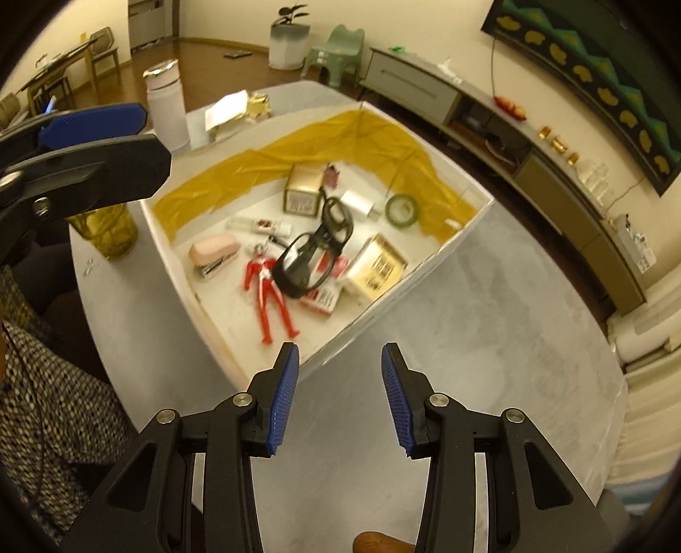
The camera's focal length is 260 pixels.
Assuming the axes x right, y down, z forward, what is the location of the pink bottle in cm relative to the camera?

[-27.5, -28.7, 28.8]

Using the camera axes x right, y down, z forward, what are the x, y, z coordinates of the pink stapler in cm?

[-12.7, -2.7, 25.5]

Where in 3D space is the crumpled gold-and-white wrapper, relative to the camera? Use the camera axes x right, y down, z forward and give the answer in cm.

[-16.6, -29.1, 35.1]

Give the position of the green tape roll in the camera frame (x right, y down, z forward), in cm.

[8.7, -9.9, 34.7]

